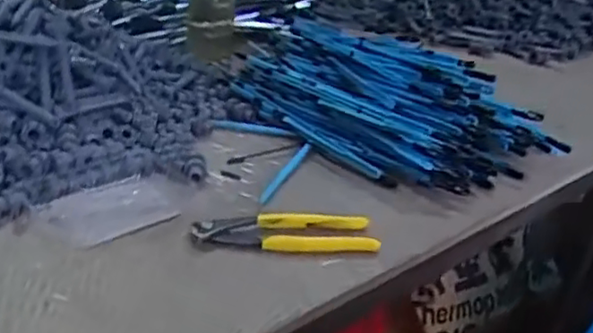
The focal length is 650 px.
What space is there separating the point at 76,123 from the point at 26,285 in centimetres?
20.1

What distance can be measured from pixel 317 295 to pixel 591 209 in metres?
0.592

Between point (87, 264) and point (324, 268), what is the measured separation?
201 millimetres

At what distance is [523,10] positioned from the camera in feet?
3.968

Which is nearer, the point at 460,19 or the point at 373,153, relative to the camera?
the point at 373,153

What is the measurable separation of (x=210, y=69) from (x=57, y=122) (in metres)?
0.292

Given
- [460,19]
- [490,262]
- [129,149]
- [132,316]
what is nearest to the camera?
[132,316]

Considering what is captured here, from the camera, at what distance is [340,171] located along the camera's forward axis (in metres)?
0.703

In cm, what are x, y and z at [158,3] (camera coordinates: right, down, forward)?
(-20.3, -24.0, 94.6)

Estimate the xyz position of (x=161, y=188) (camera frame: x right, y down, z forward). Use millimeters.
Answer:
(-133, 22, 627)

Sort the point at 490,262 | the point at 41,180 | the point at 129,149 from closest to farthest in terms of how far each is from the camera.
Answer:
the point at 41,180
the point at 129,149
the point at 490,262

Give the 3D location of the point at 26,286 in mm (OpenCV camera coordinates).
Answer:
(-212, 95, 484)

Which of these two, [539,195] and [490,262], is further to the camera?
[490,262]

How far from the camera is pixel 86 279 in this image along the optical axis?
500 millimetres

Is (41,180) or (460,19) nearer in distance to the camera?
(41,180)

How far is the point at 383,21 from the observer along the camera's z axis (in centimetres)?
119.6

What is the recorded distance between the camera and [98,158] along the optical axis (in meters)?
0.605

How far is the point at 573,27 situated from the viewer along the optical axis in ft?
4.070

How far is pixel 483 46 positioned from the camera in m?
1.146

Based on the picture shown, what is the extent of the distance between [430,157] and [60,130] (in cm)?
37.6

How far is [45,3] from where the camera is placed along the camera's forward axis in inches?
27.60

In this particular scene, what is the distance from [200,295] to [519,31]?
889 millimetres

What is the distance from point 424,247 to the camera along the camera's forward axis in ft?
2.002
